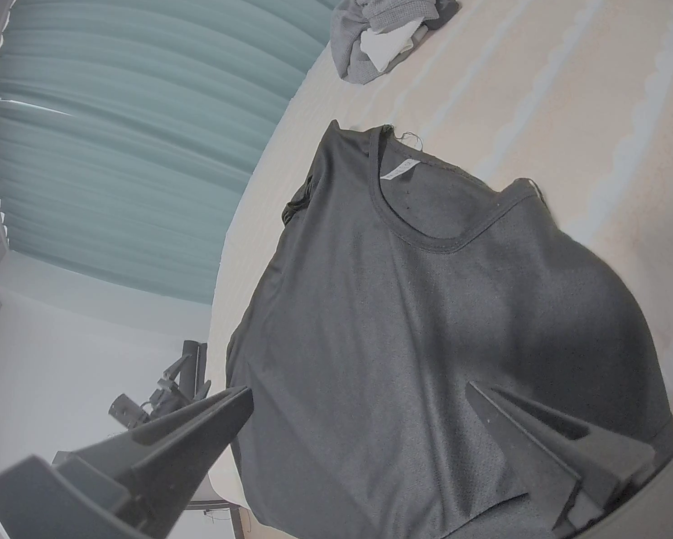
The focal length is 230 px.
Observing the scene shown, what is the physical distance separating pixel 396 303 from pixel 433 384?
64 mm

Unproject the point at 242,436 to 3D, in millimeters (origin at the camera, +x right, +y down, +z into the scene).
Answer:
(-184, 317, 377)

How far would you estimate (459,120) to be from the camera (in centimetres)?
15.9

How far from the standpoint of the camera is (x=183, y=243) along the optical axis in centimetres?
192.4

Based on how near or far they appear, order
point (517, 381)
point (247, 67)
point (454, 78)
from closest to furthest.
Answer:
1. point (517, 381)
2. point (454, 78)
3. point (247, 67)

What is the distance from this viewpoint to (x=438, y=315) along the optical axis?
135 millimetres

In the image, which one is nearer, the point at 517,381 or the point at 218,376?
the point at 517,381

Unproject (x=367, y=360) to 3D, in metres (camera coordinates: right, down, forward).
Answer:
(0.025, 0.072, 0.179)

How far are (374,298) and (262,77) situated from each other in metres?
1.63

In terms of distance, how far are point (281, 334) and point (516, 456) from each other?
30.7 centimetres

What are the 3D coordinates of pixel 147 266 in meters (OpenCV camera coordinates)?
(-1.855, -0.028, 1.962)

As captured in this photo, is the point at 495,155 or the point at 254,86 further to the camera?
the point at 254,86

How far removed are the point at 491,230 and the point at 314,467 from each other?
264mm

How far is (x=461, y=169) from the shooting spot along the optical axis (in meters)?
0.15

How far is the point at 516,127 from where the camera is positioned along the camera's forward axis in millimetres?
116

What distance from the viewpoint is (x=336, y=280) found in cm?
24.3

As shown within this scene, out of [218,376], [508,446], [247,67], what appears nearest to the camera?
[508,446]

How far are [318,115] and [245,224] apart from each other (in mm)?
540

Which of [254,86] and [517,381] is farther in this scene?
[254,86]

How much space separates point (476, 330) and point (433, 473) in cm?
8.8

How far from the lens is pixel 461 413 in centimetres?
10.4

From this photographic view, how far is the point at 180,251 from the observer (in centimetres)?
197.2

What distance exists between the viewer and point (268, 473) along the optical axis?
0.900ft
